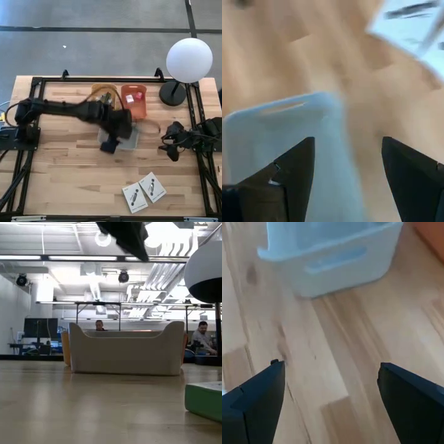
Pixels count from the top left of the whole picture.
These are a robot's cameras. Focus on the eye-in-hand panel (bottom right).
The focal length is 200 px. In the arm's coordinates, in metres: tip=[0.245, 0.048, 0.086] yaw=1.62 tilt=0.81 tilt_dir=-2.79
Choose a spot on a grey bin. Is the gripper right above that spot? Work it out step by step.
Grey bin: at (330, 247)
Going straight down, the gripper lands at: (356, 391)
Gap right in the image ≈ -0.004 m
Gap up in the image ≈ 0.108 m
Image right, in the arm's axes = (cos(yaw), sin(yaw)) = (cos(1.62), sin(1.62)) = (-0.049, 0.999)
Image up, in the arm's axes = (-sin(yaw), cos(yaw)) = (-0.999, -0.049)
Move = gap right × image right + gap up × image up = -0.004 × (-0.049, 0.999) + 0.108 × (-0.999, -0.049) = (-0.108, -0.009) m
Target = tip + move = (0.245, 0.048) + (-0.108, -0.009) = (0.137, 0.039) m
Distance to move = √((-0.108)² + (-0.009)²) = 0.108 m
Lined up (within 0.02 m)? 0.108 ≥ 0.02, so no
